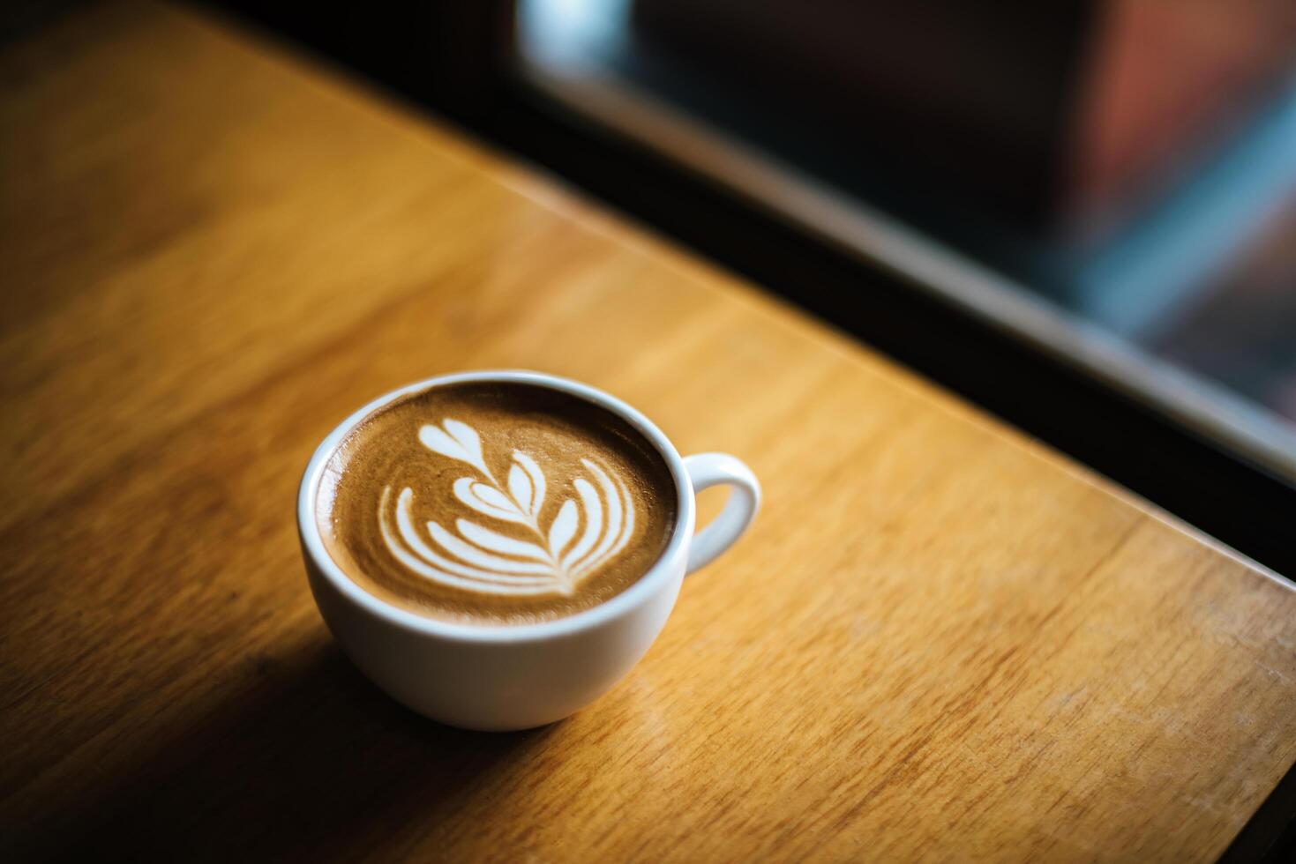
How long is the cup rim, as best you can tell? -> about 3.9 in
Could a parallel gripper set to 6 in close around the white ceramic cup? Write 1 for yes and 0 for no. -> 1
Measure the width of the coffee cup handle from the image. -> about 0.7 in
how far apart the coffee cup handle @ 732,507 and the cup rim @ 499,629 -> about 3.3 in
